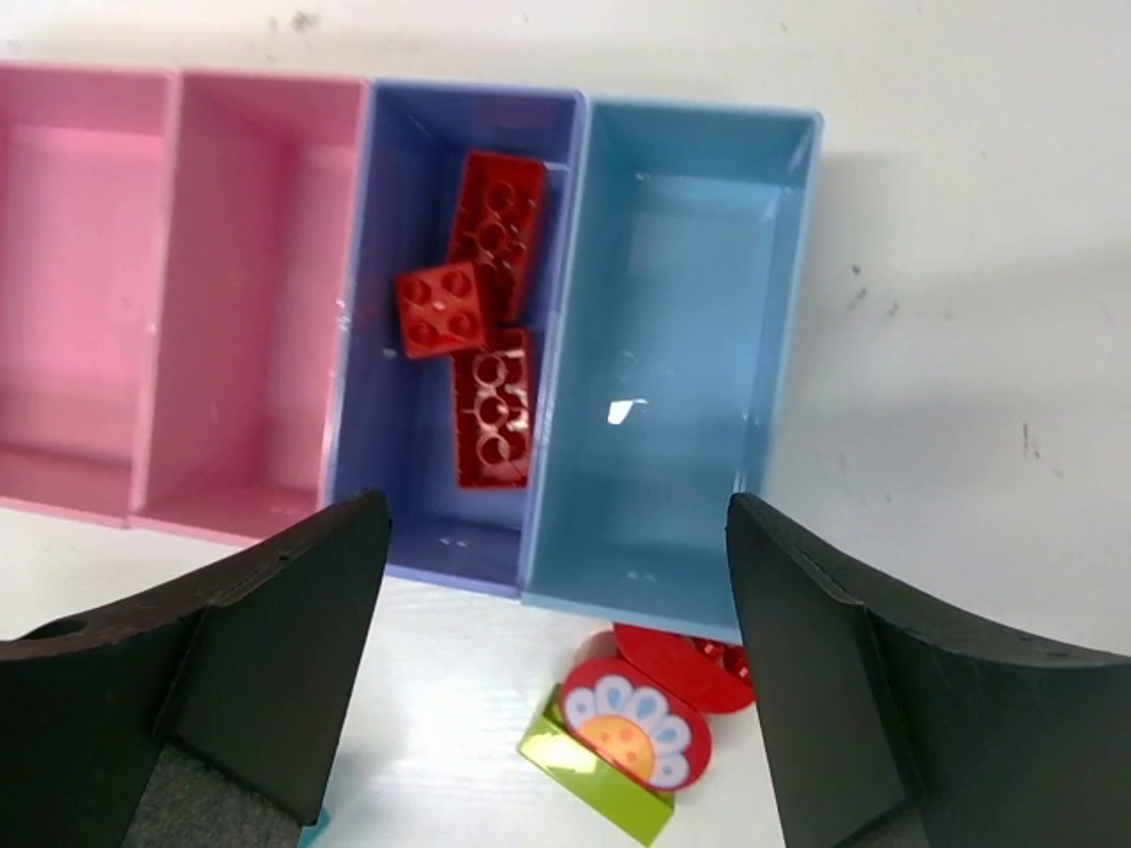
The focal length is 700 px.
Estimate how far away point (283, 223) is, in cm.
31.0
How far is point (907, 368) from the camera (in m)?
0.276
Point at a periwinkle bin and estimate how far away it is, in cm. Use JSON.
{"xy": [456, 537], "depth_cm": 27.8}
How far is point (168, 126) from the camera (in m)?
0.243
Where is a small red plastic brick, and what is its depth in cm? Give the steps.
Position in the image: (442, 301)
Endpoints: (399, 317), (489, 302)
Apparent span = sqrt((489 - 399)**2 + (317 - 302)**2) = 91 px
Actual span ~ 3.5 cm
Depth = focal length * actual span / apparent span = 700 * 3.5 / 91 = 26.9 cm
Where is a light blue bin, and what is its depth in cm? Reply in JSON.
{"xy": [668, 345], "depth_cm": 28.9}
